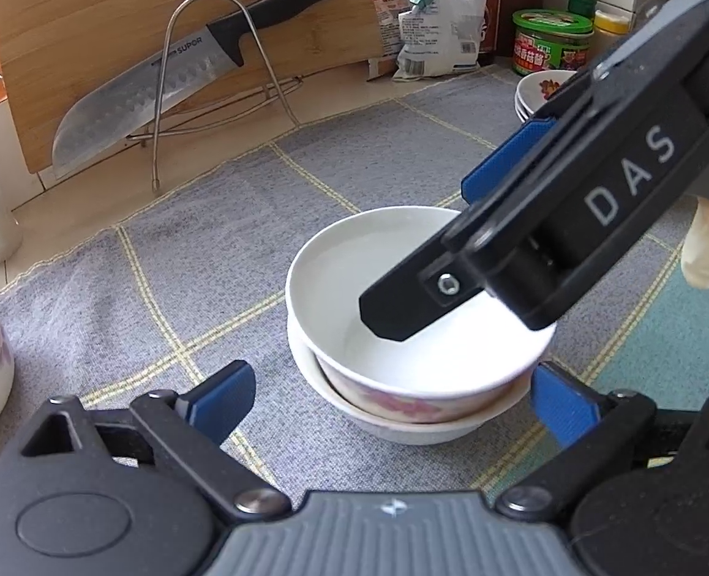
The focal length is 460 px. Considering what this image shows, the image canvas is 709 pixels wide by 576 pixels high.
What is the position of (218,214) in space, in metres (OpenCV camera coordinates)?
(-0.101, -0.053, 0.323)

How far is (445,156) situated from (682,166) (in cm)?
32.3

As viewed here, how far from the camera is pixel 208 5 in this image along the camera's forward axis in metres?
0.32

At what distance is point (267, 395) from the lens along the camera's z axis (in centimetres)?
22.7

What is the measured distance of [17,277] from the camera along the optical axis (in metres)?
0.29

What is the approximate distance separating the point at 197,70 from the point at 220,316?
21.4 centimetres

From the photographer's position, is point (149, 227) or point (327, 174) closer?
point (149, 227)

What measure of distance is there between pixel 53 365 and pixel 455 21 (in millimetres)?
510

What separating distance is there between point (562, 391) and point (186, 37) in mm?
367

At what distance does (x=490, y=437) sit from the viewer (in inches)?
8.00

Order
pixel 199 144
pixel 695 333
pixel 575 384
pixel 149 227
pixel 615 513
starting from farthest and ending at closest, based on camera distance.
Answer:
pixel 199 144 → pixel 149 227 → pixel 695 333 → pixel 575 384 → pixel 615 513

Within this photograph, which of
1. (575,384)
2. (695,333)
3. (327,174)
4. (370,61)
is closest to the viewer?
(575,384)

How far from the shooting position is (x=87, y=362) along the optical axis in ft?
0.77

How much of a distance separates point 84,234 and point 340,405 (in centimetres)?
28.6

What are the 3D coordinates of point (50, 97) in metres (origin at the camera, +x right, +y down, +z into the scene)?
(-0.250, -0.146, 0.284)

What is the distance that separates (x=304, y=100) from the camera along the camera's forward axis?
459mm

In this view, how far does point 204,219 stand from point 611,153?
0.30 metres

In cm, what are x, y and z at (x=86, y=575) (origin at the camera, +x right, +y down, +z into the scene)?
(-3.2, 3.4, 3.9)

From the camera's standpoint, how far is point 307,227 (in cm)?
31.3

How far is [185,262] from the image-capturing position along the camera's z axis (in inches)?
11.68

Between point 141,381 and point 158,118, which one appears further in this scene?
point 158,118

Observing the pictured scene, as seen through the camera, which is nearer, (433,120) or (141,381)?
(141,381)

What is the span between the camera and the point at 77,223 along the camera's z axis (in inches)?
13.29
